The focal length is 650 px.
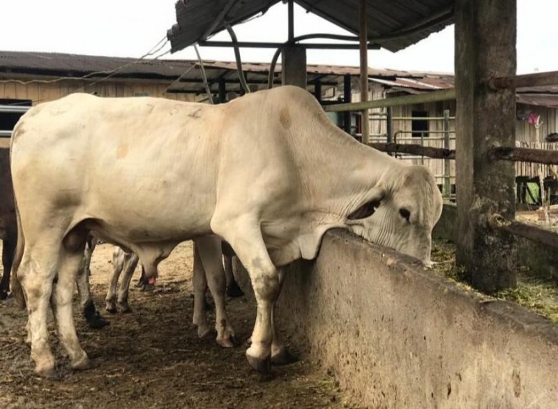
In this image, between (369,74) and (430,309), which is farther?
(369,74)

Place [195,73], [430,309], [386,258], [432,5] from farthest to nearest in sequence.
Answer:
[195,73] → [432,5] → [386,258] → [430,309]

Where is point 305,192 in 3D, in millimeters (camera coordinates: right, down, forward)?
(196, -89, 4742)

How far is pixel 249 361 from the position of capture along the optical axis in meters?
4.40

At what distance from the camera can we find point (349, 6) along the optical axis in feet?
27.1

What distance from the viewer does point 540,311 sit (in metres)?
4.39

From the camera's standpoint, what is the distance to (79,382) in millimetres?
4586

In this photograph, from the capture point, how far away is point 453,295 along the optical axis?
272 cm

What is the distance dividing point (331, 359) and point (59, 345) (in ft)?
8.43

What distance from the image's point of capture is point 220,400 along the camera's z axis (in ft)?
13.3

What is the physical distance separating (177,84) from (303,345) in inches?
359

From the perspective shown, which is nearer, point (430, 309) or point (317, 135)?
point (430, 309)

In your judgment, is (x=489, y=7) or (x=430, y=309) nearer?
(x=430, y=309)

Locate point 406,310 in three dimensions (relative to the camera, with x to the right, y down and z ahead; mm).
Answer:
(609, 509, 3109)

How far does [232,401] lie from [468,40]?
117 inches

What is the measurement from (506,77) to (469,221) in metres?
1.09

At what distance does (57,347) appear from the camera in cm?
545

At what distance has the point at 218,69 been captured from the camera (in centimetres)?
1085

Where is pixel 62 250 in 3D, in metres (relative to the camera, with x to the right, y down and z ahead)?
(-1.74, 0.37, 5.22)

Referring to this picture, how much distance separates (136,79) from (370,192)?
12355 millimetres

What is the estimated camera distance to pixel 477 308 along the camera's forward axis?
8.23ft

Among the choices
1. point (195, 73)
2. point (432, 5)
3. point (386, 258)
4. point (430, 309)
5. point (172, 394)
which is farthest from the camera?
point (195, 73)

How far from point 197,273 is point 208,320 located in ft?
1.99
